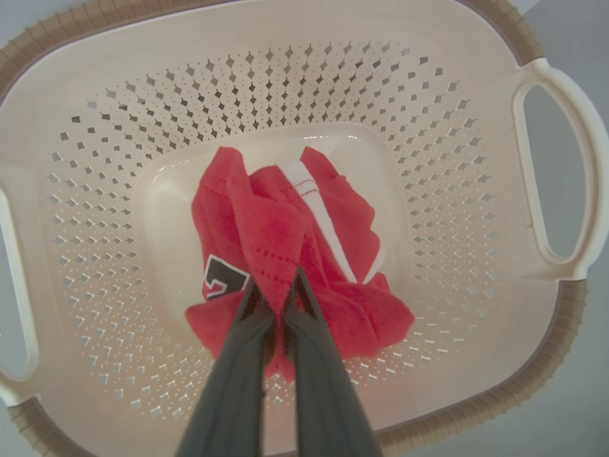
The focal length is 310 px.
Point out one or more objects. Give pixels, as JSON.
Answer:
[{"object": "basket", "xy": [266, 82]}, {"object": "red garment", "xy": [311, 221]}]

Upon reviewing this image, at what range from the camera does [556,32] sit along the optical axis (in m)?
0.363

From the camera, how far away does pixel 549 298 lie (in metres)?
0.159

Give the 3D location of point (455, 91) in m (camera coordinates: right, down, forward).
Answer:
(0.085, -0.077, 0.177)

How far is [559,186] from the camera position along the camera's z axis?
13.95 inches

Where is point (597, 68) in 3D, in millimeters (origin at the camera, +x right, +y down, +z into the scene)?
(358, -195, 376)

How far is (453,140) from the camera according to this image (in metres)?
0.193

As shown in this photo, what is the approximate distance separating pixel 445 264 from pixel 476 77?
0.116 metres

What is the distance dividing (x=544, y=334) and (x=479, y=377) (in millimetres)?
40

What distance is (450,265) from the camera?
21.1 centimetres

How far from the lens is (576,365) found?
0.375 meters

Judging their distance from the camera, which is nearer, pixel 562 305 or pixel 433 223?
pixel 562 305

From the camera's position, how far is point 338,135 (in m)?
0.272

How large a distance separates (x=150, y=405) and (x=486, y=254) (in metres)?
0.226

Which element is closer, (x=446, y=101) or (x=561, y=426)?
(x=446, y=101)

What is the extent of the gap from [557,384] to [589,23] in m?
0.439

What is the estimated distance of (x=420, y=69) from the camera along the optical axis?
0.182m

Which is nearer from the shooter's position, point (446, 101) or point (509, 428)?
point (446, 101)
